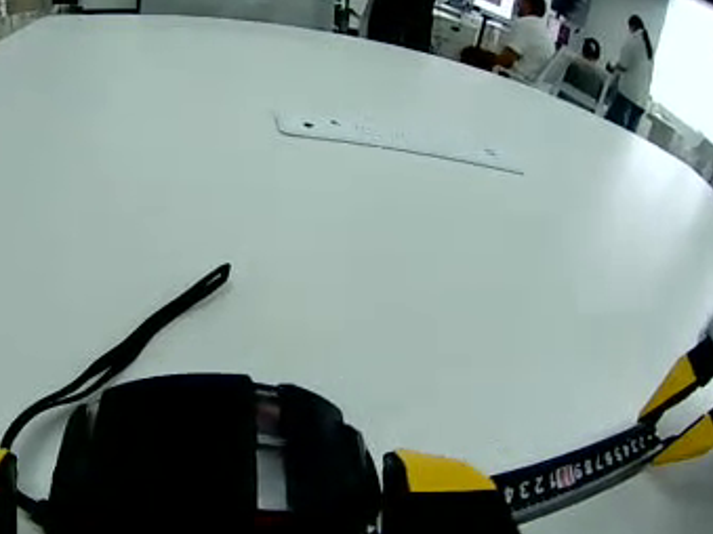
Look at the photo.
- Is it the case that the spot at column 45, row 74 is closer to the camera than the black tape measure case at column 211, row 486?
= No
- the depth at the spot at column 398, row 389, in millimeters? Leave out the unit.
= 220
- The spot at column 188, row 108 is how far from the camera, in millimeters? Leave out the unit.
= 414
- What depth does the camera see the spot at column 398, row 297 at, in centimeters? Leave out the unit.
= 27.4
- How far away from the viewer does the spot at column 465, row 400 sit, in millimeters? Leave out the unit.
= 227
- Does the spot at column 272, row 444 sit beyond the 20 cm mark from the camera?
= No
